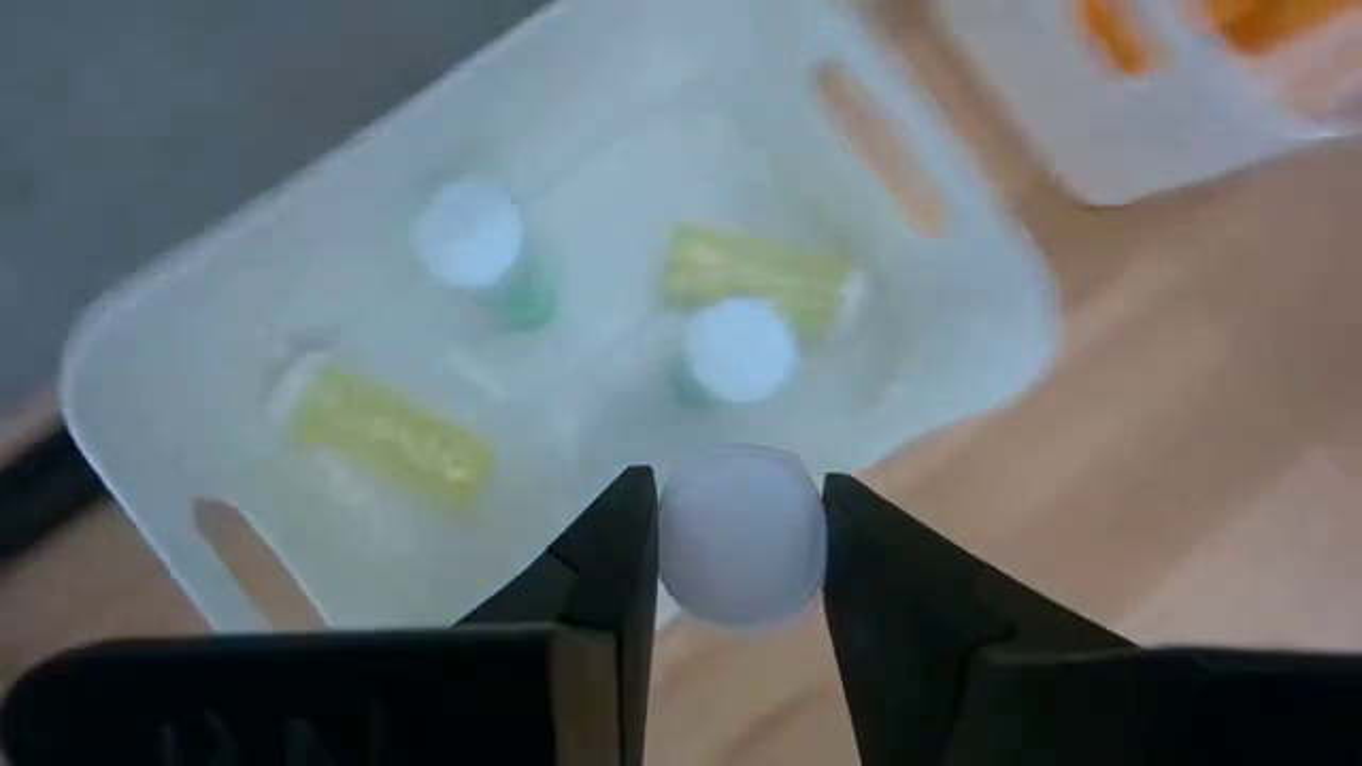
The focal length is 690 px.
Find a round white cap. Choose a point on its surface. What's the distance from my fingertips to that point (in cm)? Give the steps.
Where the fingertips would meet: at (751, 510), depth ≈ 11.0 cm
Round white cap: at (739, 513), depth ≈ 9.9 cm
Ahead = object depth - fingertip depth = 9.9 - 11.0 = -1.1 cm
Right of the fingertips ≈ -0.3 cm
Down from the fingertips ≈ -0.1 cm
Distance = √(ahead² + right² + down²) = √((-1.1)² + (-0.3)² + (-0.1)²) = 1.1 cm
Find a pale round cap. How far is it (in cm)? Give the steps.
Position in the image: (739, 337)
Opposite edges: (692, 375), (787, 327)
Apparent span = √((787 - 692)² + (375 - 327)²) = 106 px
Real span ≈ 2.9 cm
Depth = focal length · real span / apparent span = 690 · 2.9 / 106 = 18.9 cm
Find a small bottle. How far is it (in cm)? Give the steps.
Position in the image: (471, 222)
Opposite edges: (461, 288), (524, 225)
Apparent span = √((524 - 461)² + (288 - 225)²) = 89 px
Real span ≈ 2.3 cm
Depth = focal length · real span / apparent span = 690 · 2.3 / 89 = 17.8 cm
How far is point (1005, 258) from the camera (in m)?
0.257
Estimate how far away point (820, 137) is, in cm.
25.2
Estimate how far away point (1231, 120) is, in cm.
18.9
